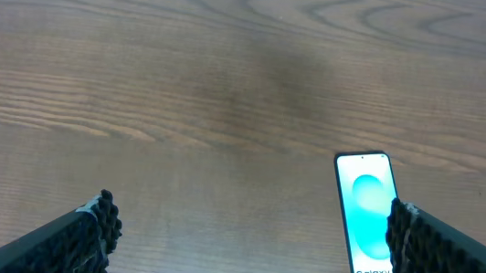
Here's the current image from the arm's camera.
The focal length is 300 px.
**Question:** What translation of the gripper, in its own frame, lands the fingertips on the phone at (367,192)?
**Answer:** 5.7 in to the right; 7.4 in down; 9.1 in forward

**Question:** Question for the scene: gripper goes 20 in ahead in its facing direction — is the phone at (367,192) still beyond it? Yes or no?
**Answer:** No

